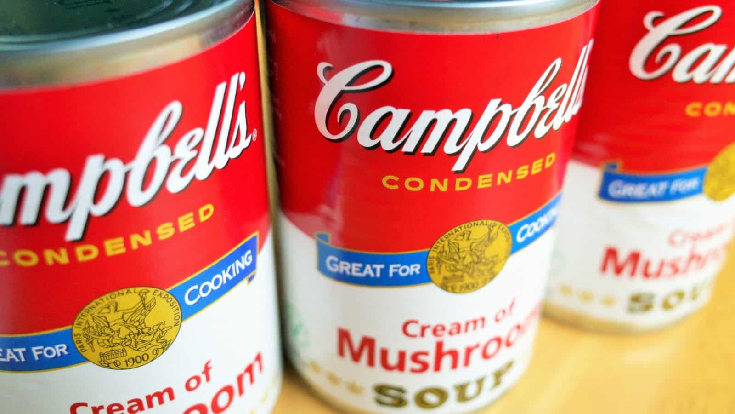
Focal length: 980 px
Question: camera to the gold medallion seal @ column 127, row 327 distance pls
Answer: around 0.185 meters

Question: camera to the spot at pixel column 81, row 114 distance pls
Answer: around 0.163 meters

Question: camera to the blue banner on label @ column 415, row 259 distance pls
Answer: around 0.206 meters

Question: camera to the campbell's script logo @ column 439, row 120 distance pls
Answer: around 0.187 meters

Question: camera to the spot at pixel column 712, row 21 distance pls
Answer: around 0.209 meters

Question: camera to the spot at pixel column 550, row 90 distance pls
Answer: around 0.192 meters

